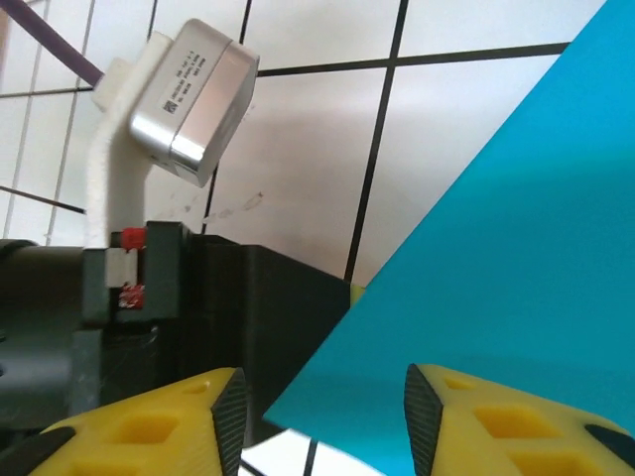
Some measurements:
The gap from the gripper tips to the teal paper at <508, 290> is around 7.3 cm.
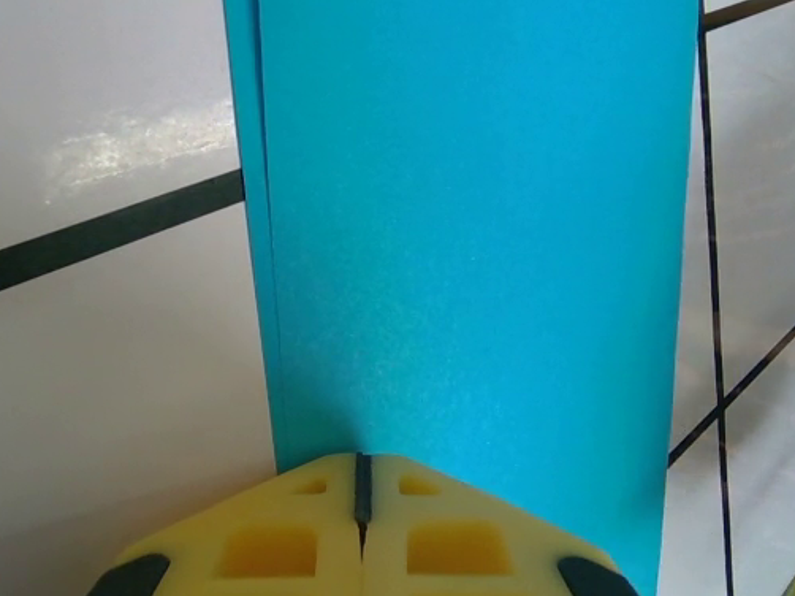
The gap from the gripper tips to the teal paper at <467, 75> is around 6.5 cm.
